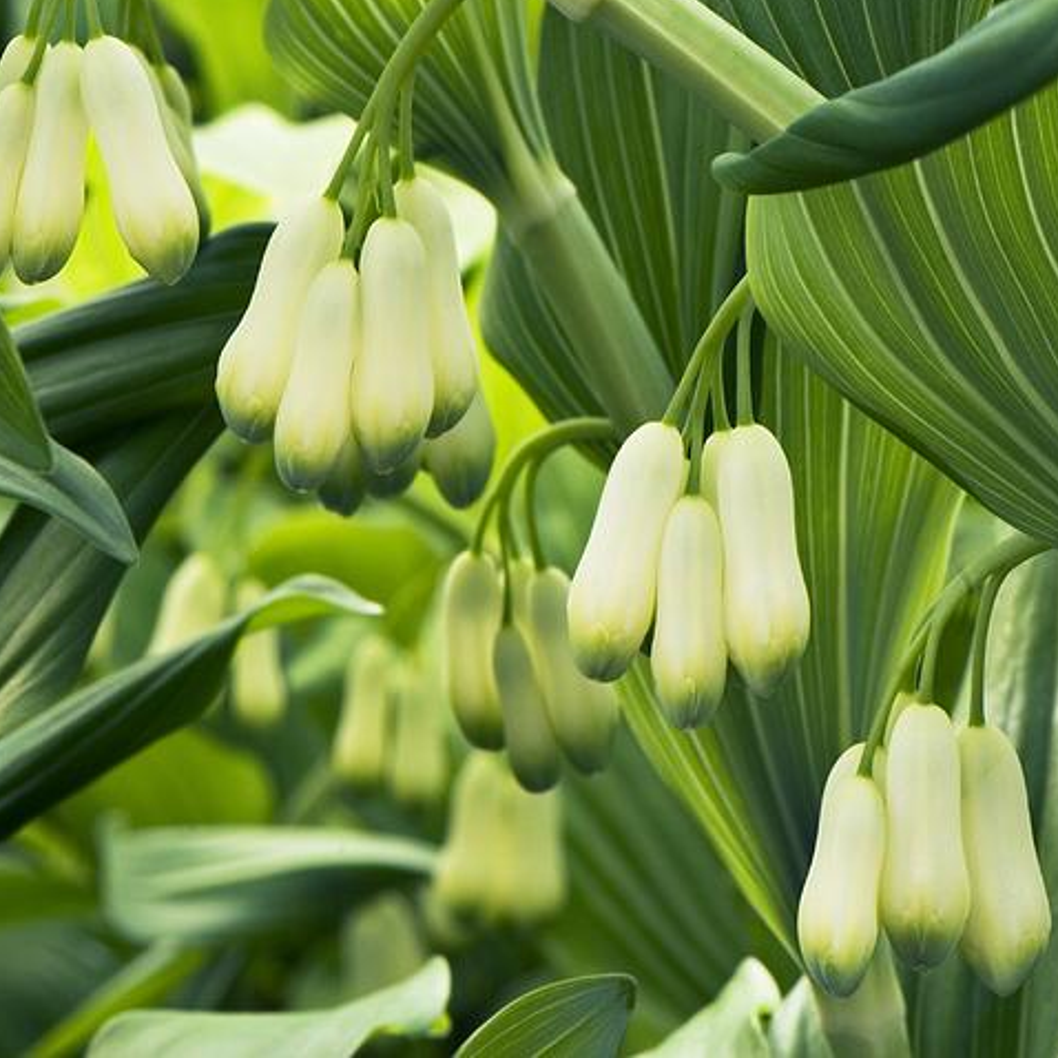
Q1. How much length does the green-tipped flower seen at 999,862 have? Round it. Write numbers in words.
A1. Two centimetres.

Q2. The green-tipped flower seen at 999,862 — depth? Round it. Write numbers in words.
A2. Twenty-nine centimetres.

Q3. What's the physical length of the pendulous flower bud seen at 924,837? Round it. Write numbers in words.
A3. Two centimetres.

